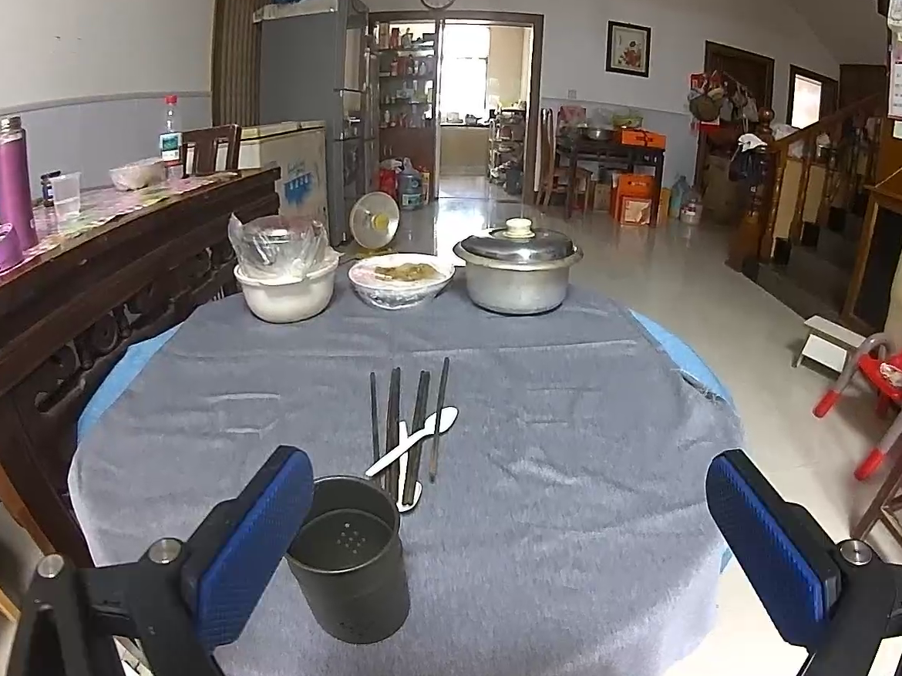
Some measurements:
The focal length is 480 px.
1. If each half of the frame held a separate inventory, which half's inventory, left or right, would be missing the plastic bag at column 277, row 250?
right
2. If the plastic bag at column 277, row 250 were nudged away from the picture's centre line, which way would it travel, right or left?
left
